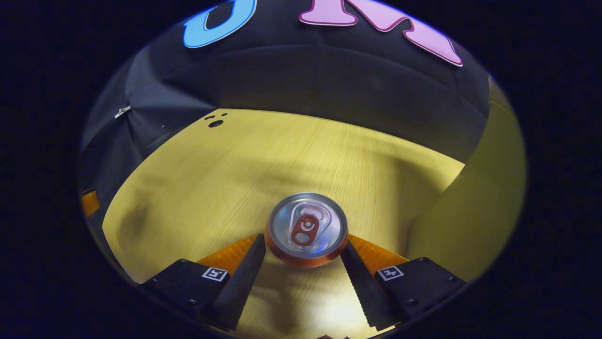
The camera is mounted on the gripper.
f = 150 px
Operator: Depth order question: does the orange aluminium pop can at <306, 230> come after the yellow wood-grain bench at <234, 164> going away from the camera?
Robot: no
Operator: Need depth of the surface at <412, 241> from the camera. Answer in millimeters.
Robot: Its depth is about 171 millimeters.
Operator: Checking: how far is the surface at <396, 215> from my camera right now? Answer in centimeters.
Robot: Roughly 21.0 centimeters.
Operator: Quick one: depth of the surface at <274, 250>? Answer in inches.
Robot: Roughly 3.6 inches from the viewpoint.
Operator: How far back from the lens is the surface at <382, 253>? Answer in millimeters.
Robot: That's 93 millimeters.
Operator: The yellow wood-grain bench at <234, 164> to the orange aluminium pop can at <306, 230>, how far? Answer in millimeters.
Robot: Straight line: 262 millimeters.
